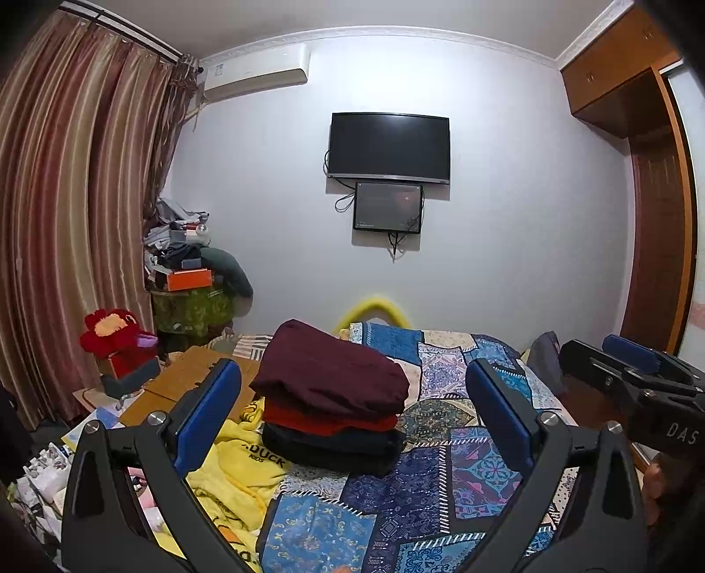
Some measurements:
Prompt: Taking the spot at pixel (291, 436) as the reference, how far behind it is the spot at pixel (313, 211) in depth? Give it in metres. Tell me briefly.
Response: Around 1.19 meters, I think.

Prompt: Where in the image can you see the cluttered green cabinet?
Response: (190, 308)

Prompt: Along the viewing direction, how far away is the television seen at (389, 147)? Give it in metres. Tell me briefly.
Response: About 1.43 meters.

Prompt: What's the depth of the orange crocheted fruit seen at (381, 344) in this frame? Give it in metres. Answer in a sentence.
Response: No orange crocheted fruit in view, so I can't say.

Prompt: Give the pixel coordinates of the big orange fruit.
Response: There isn't a big orange fruit in this view.

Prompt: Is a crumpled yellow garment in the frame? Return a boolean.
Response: true

